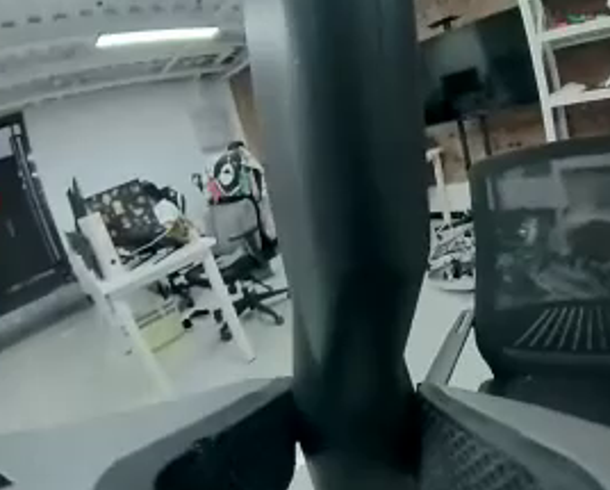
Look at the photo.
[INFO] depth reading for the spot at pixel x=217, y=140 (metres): 5.68
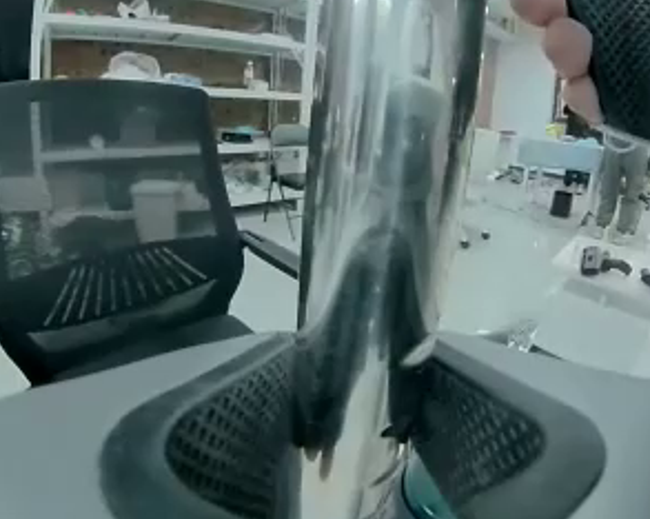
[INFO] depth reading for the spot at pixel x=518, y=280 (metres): 2.04
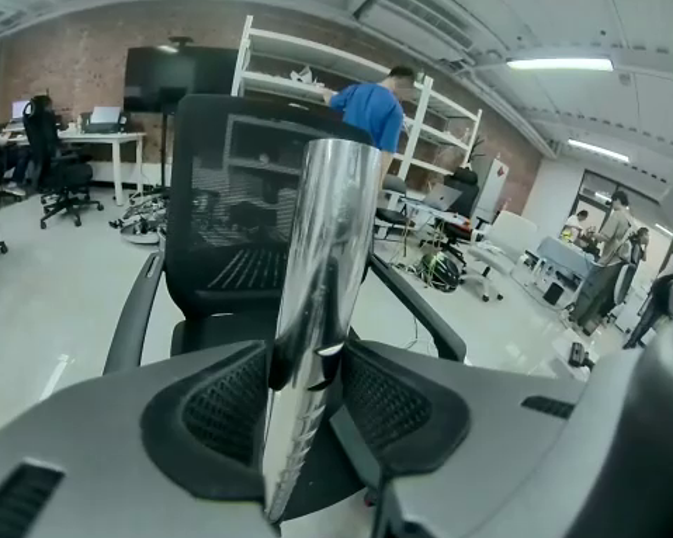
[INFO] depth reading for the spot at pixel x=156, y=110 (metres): 1.38
